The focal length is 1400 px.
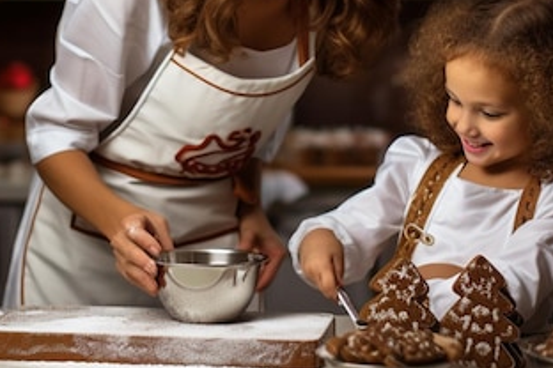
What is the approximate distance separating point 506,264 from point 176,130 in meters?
0.57

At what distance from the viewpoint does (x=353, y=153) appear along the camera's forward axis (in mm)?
3479

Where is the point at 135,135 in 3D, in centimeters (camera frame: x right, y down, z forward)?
(-20, -7, 202)

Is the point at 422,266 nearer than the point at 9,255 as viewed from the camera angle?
Yes

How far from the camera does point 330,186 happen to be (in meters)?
3.38

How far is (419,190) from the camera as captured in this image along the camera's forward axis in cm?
183

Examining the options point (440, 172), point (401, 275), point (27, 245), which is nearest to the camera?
point (401, 275)

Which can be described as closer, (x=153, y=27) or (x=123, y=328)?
(x=123, y=328)

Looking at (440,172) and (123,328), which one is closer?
(123,328)

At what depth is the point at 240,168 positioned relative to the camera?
216 cm

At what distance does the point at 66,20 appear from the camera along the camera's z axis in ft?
6.33

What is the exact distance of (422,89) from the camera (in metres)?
1.82

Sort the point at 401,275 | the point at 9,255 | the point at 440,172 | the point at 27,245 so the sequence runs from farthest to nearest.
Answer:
the point at 9,255 > the point at 27,245 > the point at 440,172 > the point at 401,275

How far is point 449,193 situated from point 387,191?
0.10m

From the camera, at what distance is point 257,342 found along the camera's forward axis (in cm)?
149

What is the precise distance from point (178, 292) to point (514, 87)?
1.54 feet

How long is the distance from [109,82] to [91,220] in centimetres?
20

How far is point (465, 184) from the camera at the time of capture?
5.89 feet

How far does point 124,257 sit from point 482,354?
1.51 ft

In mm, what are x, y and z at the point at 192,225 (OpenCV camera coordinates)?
(-127, 63, 2117)

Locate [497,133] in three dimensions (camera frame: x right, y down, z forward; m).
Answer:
(0.26, -0.06, 1.68)

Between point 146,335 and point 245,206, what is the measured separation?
726 mm

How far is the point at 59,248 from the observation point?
2125 mm
